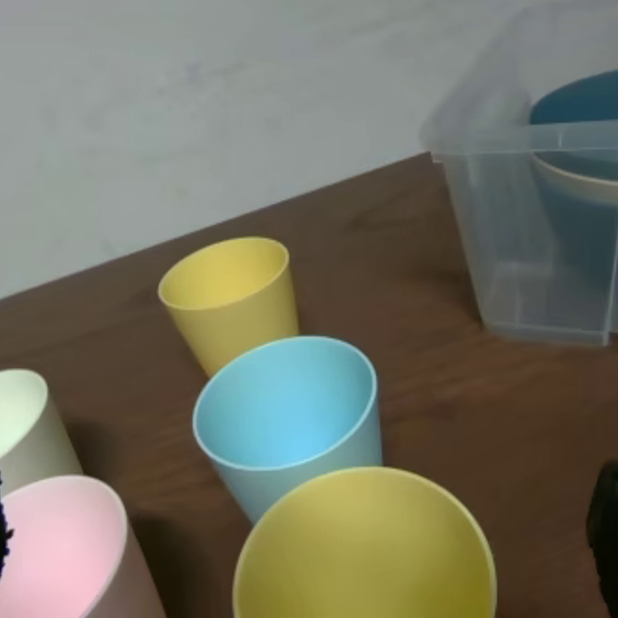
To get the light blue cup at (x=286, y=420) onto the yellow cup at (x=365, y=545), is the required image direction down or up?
Down.
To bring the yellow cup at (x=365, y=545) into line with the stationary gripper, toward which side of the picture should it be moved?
Left.
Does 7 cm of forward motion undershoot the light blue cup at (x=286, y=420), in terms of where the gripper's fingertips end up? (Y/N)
Y.
